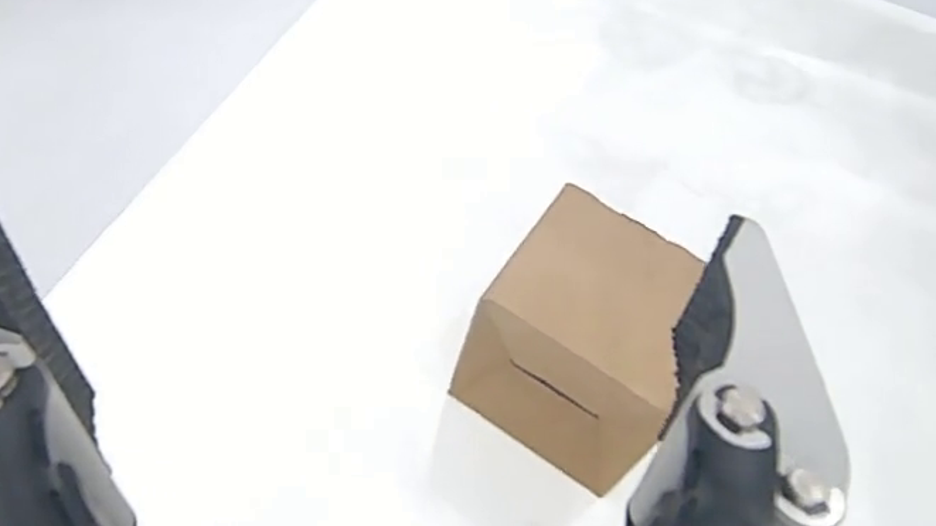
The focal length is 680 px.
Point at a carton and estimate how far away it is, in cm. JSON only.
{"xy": [585, 350], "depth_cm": 24.3}
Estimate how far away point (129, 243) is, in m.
0.357
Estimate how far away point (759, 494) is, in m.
0.075
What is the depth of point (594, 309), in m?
0.255
